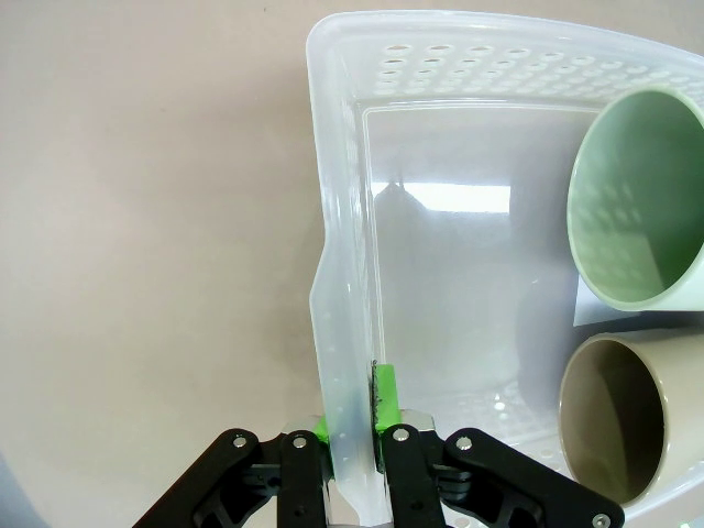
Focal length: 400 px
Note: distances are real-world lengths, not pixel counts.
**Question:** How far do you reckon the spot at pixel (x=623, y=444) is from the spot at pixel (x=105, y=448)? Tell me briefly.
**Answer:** Just about 33.8 cm.

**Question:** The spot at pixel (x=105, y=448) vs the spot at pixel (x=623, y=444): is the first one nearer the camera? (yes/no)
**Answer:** no

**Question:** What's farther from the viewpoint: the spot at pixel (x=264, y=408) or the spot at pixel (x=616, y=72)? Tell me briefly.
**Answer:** The spot at pixel (x=264, y=408) is the more distant one.

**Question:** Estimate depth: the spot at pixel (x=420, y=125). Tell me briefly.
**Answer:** 16.8 cm or so.

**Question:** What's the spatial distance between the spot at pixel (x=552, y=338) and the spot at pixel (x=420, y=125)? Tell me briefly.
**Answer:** roughly 13.0 cm

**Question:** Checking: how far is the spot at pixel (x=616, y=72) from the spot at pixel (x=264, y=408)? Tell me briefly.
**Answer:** It's about 23.7 cm.

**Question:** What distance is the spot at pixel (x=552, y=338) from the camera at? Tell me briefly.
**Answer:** Maybe 19.5 cm.

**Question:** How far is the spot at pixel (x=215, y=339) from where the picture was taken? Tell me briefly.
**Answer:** 20.4 cm or so.

